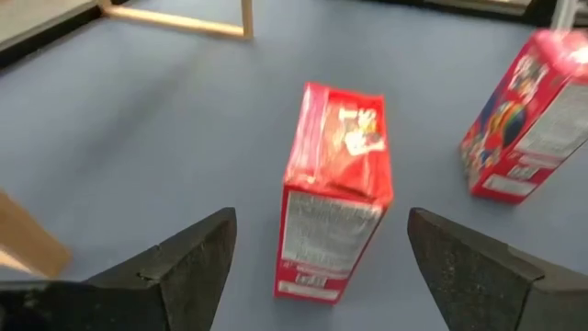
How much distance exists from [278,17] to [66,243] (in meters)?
0.451

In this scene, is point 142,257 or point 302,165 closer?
point 142,257

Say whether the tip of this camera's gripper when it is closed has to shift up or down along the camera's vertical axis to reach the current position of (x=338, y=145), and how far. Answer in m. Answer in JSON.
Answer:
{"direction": "up", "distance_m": 0.028}

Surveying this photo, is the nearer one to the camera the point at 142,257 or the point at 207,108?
the point at 142,257

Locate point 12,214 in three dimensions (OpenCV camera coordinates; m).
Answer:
(-0.161, 0.026, 0.167)

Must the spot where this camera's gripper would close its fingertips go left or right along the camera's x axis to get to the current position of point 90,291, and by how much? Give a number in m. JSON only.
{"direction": "left", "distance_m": 0.039}

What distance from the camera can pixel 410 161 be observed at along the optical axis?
0.296 metres

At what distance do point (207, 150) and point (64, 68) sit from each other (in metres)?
0.246

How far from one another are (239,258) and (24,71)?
1.224 feet

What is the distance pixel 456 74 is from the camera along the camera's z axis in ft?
1.369

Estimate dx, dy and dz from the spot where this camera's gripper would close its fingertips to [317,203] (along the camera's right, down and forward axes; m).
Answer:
(-0.002, -0.006, 0.004)

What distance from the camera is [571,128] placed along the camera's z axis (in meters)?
0.199

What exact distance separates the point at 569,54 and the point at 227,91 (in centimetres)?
30.8

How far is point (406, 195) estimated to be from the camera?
0.265 m

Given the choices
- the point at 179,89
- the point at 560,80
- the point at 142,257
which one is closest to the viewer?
the point at 142,257

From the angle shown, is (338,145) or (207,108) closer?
(338,145)

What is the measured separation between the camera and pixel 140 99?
33.5 centimetres

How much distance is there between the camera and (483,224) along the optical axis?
0.248m

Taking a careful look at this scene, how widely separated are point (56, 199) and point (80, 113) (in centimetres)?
11.7

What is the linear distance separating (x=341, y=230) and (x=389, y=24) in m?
0.505

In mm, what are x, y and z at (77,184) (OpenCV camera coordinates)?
(-186, 14, 249)

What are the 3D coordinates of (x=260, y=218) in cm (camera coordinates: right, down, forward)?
(-2.9, 4.0, 23.9)

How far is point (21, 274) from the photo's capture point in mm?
196

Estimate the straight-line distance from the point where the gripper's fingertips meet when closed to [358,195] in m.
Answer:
0.016

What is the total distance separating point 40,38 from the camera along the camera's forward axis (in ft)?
1.299

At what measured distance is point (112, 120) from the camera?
308mm

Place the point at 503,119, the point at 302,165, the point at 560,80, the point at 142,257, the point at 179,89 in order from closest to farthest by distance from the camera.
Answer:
the point at 142,257 < the point at 302,165 < the point at 560,80 < the point at 503,119 < the point at 179,89
